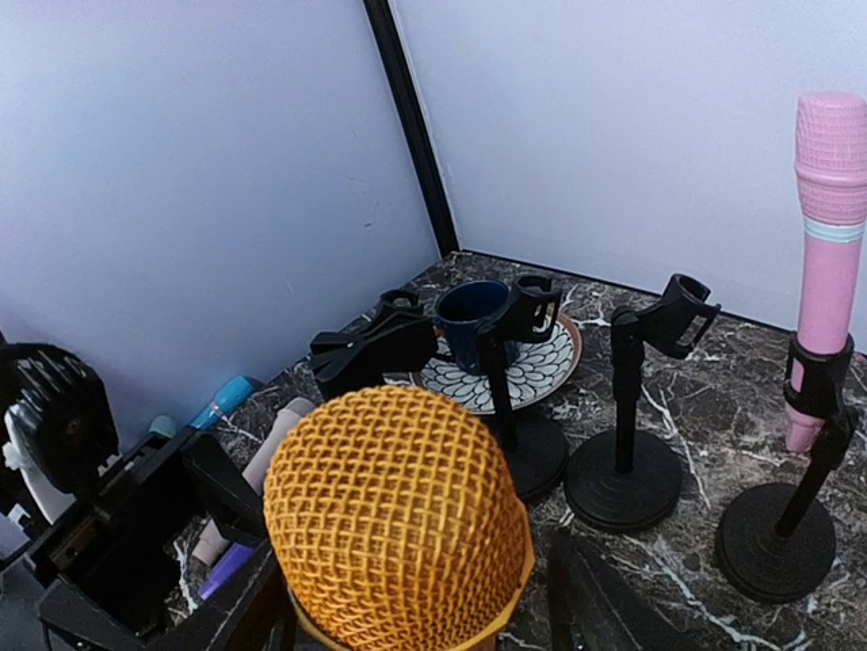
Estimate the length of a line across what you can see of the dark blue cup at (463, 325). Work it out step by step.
Real span ~ 10.2 cm
Opposite edges: (451, 360), (479, 280)
Span in pixels = sqrt((479 - 451)**2 + (360 - 280)**2) = 85 px
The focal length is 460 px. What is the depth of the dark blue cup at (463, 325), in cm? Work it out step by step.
Distance = focal length * real span / span in pixels = 460 * 10.2 / 85 = 55.2 cm
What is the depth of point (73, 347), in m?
0.512
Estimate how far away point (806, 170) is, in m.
0.158
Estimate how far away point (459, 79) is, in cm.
66.5
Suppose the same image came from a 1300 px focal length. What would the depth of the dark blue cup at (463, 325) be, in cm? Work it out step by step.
Distance = focal length * real span / span in pixels = 1300 * 10.2 / 85 = 156.0 cm
